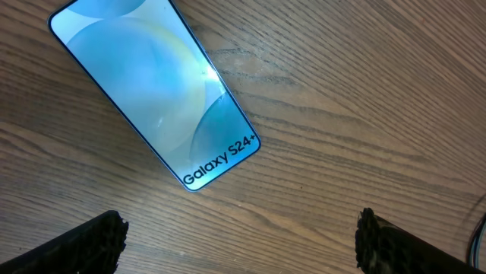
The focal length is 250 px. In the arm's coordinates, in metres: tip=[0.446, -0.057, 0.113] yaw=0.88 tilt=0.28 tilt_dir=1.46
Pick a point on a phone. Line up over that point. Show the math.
Phone: pixel (129, 40)
Spot straight below the gripper: (210, 139)
Gap right in the image: about -0.052 m
Gap up in the image: about 0.072 m
Image right, in the arm's axes = (cos(yaw), sin(yaw)) = (cos(0.88), sin(0.88)) = (0.637, 0.771)
Image up, in the arm's axes = (-sin(yaw), cos(yaw)) = (-0.771, 0.637)
Move = gap right * image right + gap up * image up = -0.052 * (0.637, 0.771) + 0.072 * (-0.771, 0.637) = (-0.089, 0.006) m
Target = tip + move = (0.446, -0.057) + (-0.089, 0.006) = (0.357, -0.051) m
Distance to move = sqrt((-0.089)^2 + 0.006^2) = 0.089 m
Lined up before the move (within 0.02 m)? 0.089 >= 0.02, so no
